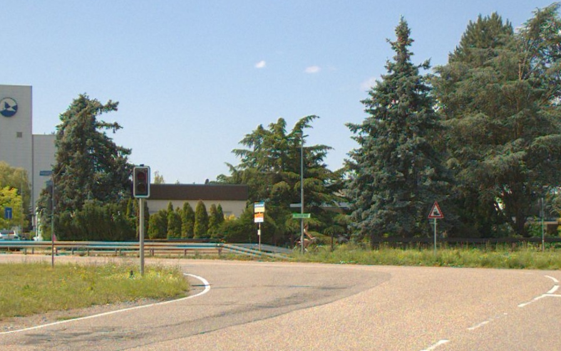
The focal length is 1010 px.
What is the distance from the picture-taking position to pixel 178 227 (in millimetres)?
65090

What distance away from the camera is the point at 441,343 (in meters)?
13.1

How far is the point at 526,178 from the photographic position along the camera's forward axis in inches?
2733

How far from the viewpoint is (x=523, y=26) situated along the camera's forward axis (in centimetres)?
7291

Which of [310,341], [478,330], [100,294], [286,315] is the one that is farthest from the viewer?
[100,294]

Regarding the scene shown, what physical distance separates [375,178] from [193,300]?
46.7 m

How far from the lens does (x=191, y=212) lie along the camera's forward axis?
214 ft

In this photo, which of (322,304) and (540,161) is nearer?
(322,304)

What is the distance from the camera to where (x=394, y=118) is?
66054 millimetres

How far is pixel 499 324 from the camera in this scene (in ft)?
51.8

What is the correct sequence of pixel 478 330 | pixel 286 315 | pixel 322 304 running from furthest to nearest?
pixel 322 304, pixel 286 315, pixel 478 330

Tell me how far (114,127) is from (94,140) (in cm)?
163

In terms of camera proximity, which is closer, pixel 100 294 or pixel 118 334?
pixel 118 334

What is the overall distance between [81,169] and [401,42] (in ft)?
74.5

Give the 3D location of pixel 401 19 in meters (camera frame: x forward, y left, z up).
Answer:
(67.08, -7.96, 9.80)

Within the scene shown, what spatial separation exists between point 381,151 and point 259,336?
5231cm

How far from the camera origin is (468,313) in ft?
56.9

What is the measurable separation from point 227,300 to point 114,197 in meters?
48.4

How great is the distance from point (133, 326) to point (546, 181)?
5803 centimetres

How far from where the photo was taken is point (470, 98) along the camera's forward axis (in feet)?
245

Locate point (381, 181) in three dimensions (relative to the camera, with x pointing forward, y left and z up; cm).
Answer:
(6534, -656, -37)

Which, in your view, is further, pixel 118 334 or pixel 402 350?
pixel 118 334

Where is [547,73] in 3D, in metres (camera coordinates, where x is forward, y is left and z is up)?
(71.96, -18.99, 6.88)
